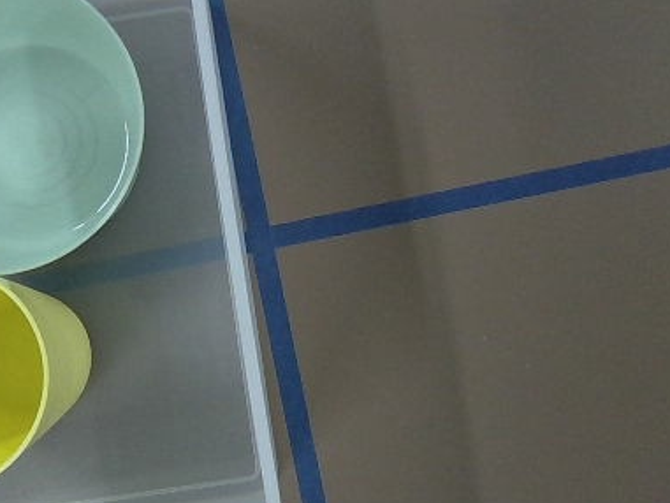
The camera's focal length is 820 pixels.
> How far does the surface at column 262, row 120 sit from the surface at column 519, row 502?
20 centimetres
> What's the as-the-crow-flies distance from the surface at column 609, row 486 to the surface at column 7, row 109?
31 centimetres
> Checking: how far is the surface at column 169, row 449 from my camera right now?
35 centimetres
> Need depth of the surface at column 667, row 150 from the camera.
36 centimetres
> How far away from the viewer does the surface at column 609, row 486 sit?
35 centimetres
